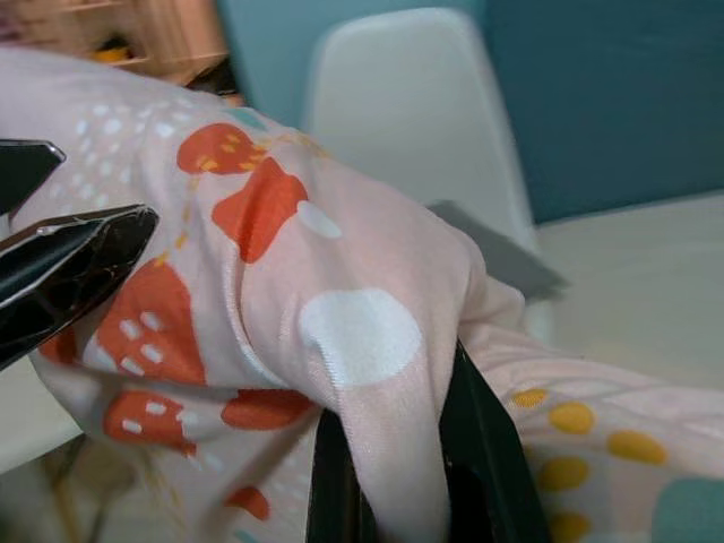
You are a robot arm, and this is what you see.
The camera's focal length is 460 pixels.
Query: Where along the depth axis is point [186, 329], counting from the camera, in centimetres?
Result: 11.0 cm
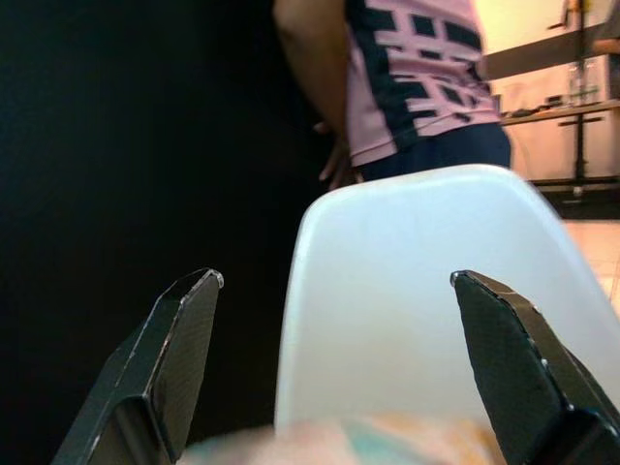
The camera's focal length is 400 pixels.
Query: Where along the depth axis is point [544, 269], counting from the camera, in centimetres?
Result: 41.6 cm
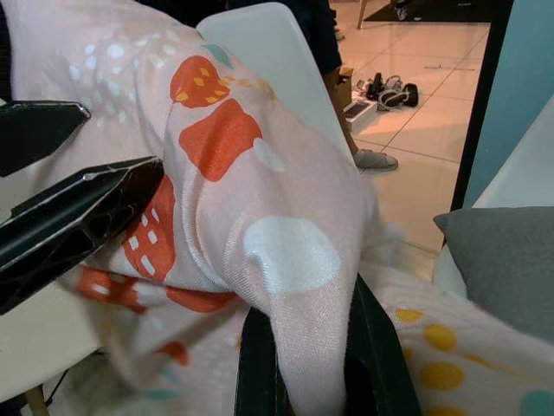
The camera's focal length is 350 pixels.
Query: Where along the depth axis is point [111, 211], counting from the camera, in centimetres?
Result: 11.2 cm
